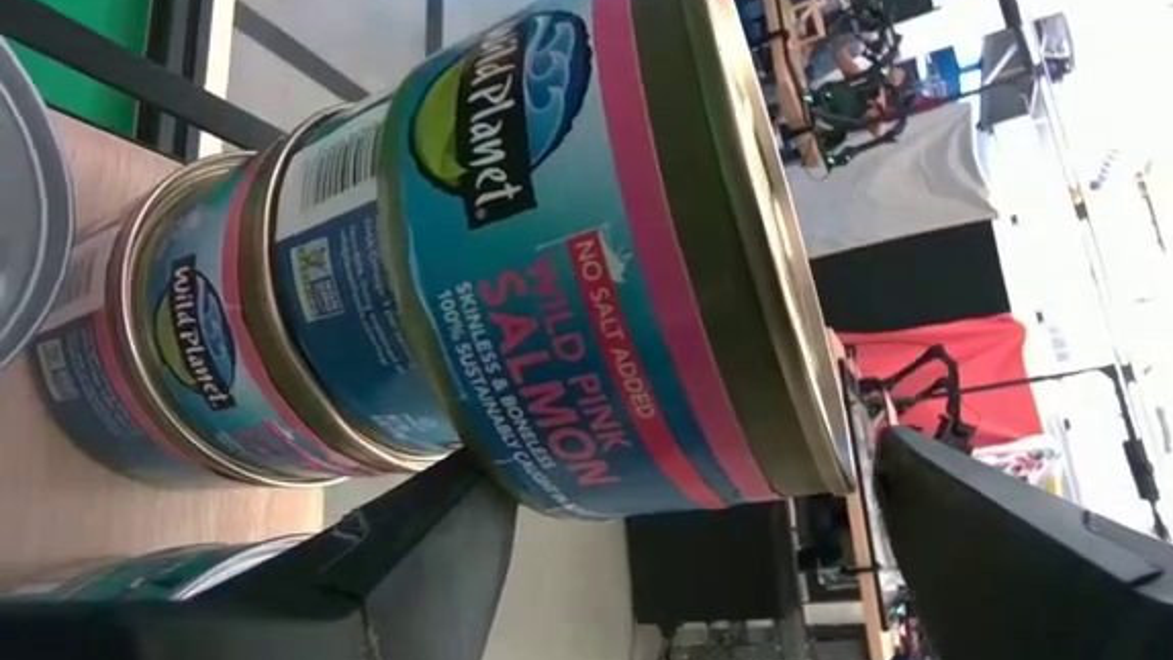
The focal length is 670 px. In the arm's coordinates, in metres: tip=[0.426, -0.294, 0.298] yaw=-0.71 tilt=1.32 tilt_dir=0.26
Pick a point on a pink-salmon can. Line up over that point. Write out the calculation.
Pink-salmon can: at (593, 252)
Spot straight below the gripper: (134, 558)
Offset right in the picture: about -0.041 m, after correcting for the viewing angle (in raw pixels, the point is right of the landing spot)
Offset up in the picture: about 0.012 m
Picture right, in the arm's axes = (cos(yaw), sin(yaw)) = (cos(-0.71), sin(-0.71)) = (0.758, -0.652)
Picture up, in the arm's axes = (-sin(yaw), cos(yaw)) = (0.652, 0.758)
Move = offset right * picture right + offset up * picture up = -0.041 * (0.758, -0.652) + 0.012 * (0.652, 0.758) = (-0.023, 0.036) m
Target = tip + move = (0.426, -0.294) + (-0.023, 0.036) = (0.403, -0.258) m
Length of the move = sqrt((-0.023)^2 + 0.036^2) = 0.043 m
Lined up before moving (within 0.02 m)? 0.043 >= 0.02, so no
